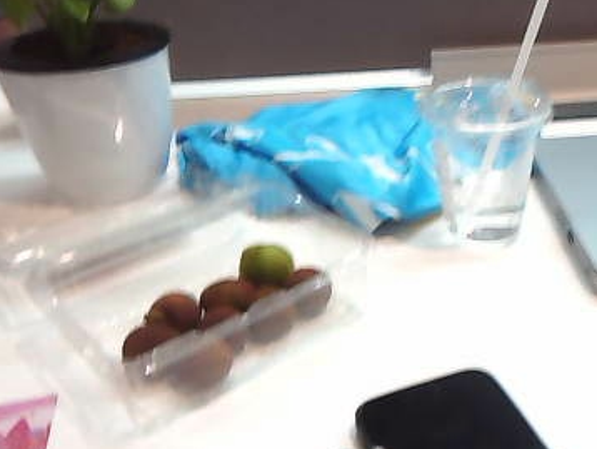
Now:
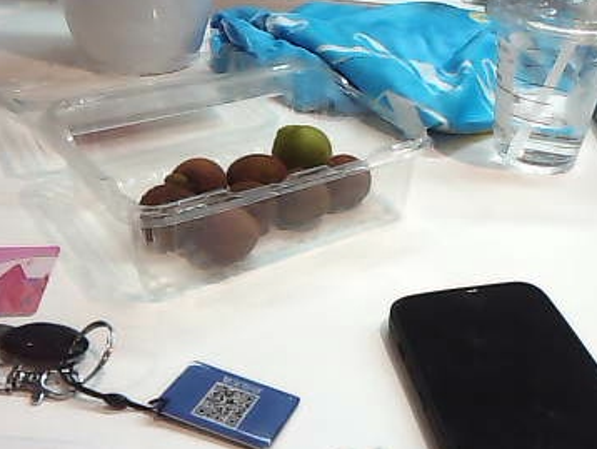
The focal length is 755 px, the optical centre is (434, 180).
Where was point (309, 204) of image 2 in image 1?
[278, 320]
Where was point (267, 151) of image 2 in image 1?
[235, 272]
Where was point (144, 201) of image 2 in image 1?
[125, 350]
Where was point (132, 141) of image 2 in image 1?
[113, 275]
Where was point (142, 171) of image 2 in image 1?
[123, 307]
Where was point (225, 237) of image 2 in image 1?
[202, 368]
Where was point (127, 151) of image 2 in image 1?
[109, 286]
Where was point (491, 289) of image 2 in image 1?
[445, 382]
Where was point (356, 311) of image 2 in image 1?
[327, 417]
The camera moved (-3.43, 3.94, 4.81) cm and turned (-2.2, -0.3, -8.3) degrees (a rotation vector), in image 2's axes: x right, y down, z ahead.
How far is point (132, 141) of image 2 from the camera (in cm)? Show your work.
In image 1: (113, 275)
Lens distortion: small
With the camera's turn undone = (113, 275) rotated by (2.2, 0.3, 8.3) degrees = (110, 199)
Shift in y = 199 - 141 = 58 px
Pixels from centre = 199 - 180 = 19 px
Depth = (focal length * move down - pixels from centre * move ahead) / shift = (755 * 3.94 - 19 * 4.81) / 58 = (2974.7 - 91.39) / 58 = 2883.31 / 58 = 49.7 cm
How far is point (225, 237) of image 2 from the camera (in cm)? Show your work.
In image 1: (202, 368)
Lens distortion: small
With the camera's turn undone = (202, 368) rotated by (2.2, 0.3, 8.3) degrees = (186, 303)
Shift in y = 303 - 237 = 66 px
Pixels from centre = 303 - 180 = 123 px
Depth = (focal length * move down - pixels from centre * move ahead) / shift = (755 * 3.94 - 123 * 4.81) / 66 = (2974.7 - 591.63) / 66 = 2383.07 / 66 = 36.1 cm
